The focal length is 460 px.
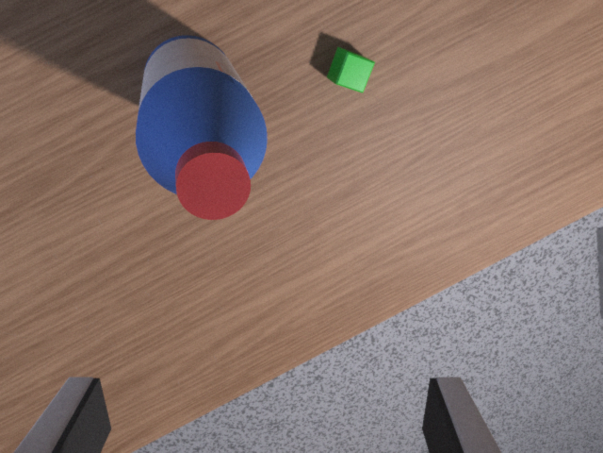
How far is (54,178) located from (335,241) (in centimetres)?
24.5

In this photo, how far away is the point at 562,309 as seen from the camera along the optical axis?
1642mm

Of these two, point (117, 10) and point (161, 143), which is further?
point (117, 10)

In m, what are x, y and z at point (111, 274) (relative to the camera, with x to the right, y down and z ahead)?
(-0.165, 0.041, 0.400)

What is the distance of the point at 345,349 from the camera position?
1.456 m

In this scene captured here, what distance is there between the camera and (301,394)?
151.1cm

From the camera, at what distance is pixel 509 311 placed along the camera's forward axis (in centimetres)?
157.2

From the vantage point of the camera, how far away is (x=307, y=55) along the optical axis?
35.0 centimetres

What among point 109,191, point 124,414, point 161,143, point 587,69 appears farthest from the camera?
point 124,414

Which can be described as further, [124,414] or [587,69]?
[124,414]

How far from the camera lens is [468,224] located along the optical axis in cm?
47.7

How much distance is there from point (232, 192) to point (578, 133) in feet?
1.344

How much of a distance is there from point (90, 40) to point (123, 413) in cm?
37.0

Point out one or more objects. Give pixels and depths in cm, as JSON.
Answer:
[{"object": "bottle", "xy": [200, 125], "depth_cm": 20.0}, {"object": "block", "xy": [350, 70], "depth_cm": 34.0}]

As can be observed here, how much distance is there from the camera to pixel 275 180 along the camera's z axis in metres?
0.396

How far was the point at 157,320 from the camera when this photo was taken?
437mm

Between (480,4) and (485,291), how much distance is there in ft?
4.172

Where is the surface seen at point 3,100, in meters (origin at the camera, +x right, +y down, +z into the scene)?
(-0.203, -0.086, 0.313)
